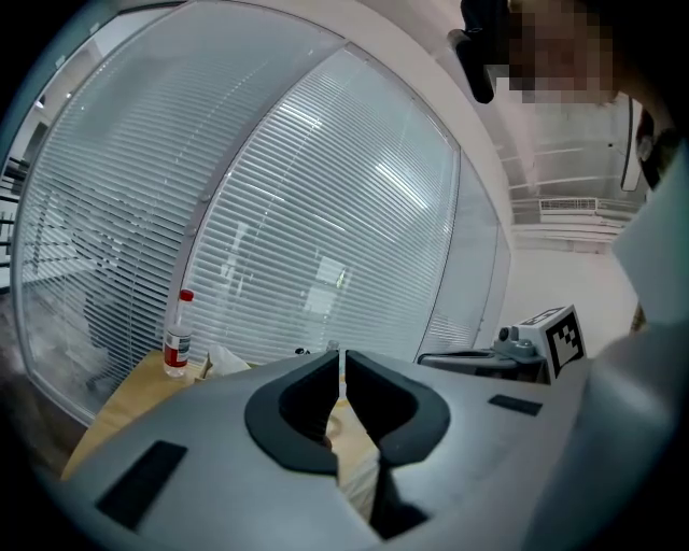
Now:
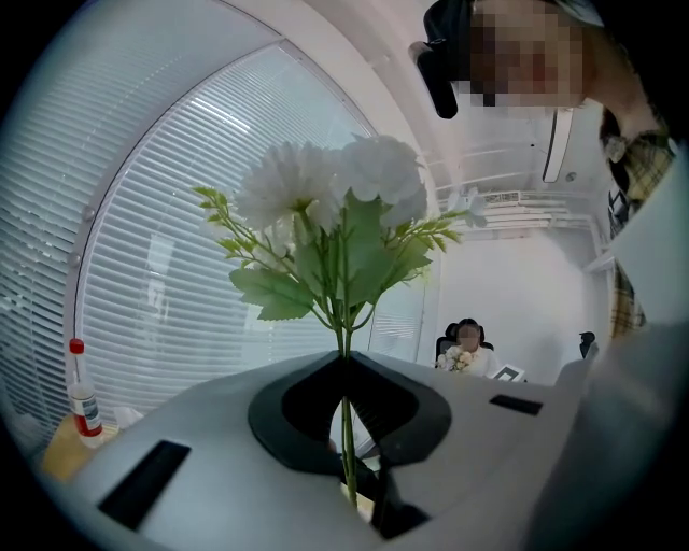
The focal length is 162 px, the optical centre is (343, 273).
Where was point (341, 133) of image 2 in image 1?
[414, 132]
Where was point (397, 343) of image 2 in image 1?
[450, 347]
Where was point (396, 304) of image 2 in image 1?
[455, 307]
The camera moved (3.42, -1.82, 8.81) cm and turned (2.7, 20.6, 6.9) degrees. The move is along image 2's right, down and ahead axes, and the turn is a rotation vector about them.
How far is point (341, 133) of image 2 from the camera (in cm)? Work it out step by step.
Same point in image 1: (414, 132)
Lens distortion: too large to triangulate
Estimated depth ≈ 72.1 cm
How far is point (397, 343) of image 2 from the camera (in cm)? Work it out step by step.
Same point in image 1: (450, 347)
Lens distortion: too large to triangulate
Estimated depth ≈ 111.7 cm
